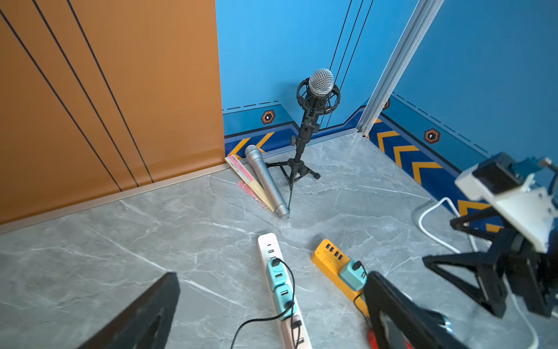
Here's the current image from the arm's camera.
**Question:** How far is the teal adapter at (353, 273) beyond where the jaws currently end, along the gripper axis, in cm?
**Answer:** 17 cm

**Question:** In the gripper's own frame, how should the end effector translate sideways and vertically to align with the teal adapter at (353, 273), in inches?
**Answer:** right 6 in and down 9 in

